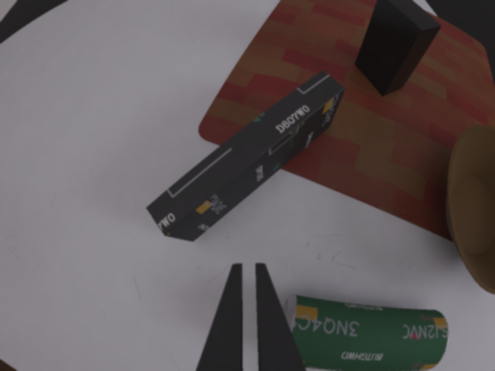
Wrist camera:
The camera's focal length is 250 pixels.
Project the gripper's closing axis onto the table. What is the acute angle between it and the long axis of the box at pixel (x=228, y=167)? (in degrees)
39

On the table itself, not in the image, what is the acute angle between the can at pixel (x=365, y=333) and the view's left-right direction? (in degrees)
13

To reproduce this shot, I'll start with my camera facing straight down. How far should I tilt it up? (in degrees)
17

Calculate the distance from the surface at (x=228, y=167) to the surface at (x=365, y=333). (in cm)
14.1

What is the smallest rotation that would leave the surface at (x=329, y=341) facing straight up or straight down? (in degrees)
7

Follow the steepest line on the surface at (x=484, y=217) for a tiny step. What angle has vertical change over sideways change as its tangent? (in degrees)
0

